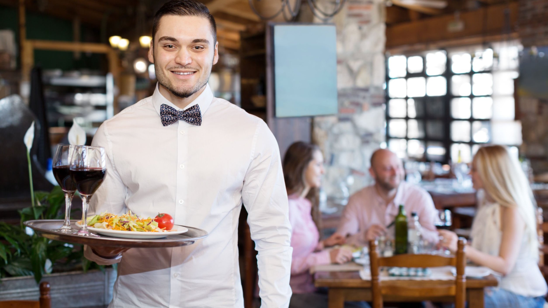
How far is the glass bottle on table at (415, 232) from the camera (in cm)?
291.2
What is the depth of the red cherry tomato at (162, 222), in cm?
138.8
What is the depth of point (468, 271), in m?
2.641
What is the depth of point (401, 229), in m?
2.998
